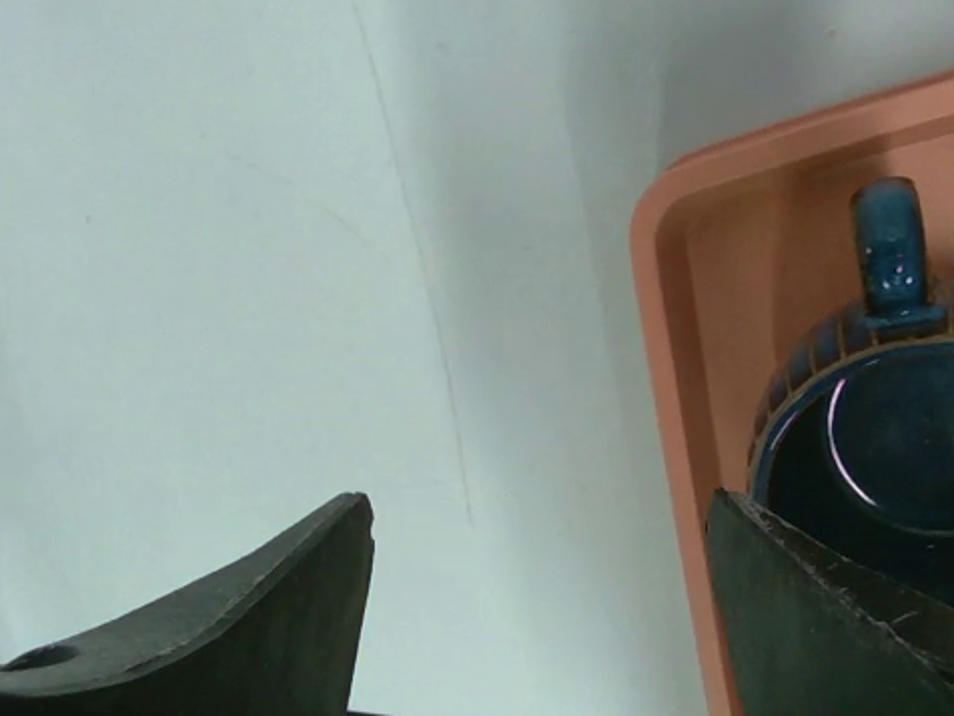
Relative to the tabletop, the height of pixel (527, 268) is 0.0 in.
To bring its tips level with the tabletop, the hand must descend 4.6 in.
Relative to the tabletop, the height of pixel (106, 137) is 0.0 in.
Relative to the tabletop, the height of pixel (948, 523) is 1.2 in.
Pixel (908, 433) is 1.1 in above the tabletop.
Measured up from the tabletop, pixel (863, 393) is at 1.1 in.
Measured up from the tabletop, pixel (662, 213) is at 1.5 in.
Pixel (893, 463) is 1.1 in above the tabletop.
